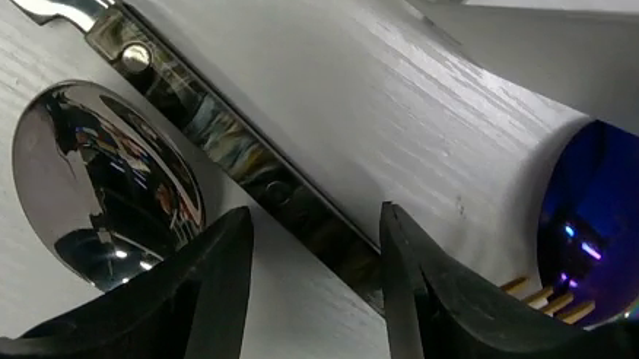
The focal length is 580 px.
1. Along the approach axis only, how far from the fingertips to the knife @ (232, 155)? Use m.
0.009 metres
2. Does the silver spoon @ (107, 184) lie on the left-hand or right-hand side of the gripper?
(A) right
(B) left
B
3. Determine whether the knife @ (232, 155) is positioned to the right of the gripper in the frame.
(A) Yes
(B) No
B
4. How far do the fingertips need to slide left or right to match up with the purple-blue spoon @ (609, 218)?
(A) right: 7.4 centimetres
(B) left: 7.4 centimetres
A
